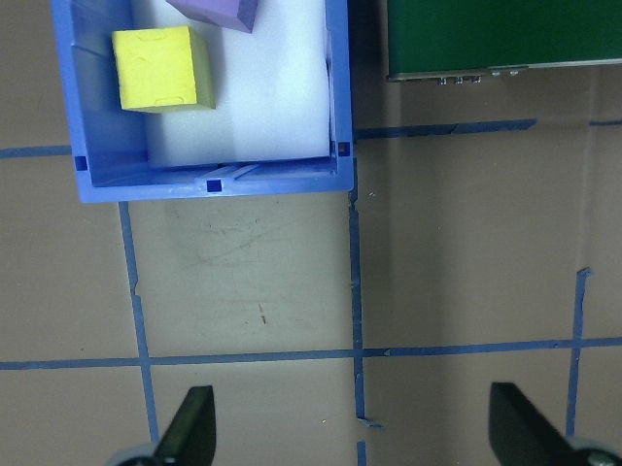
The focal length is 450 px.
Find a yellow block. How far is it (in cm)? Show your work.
Position in the image: (162, 68)
Edge pixels: (117, 74), (209, 66)
Apparent size = √((209 - 117)² + (74 - 66)²) = 92 px
Physical size ≈ 7.7 cm
Depth = focal length · physical size / apparent size = 450 · 7.7 / 92 = 37.7 cm
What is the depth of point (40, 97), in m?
0.45
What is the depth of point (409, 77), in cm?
37.6
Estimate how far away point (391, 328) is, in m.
0.49
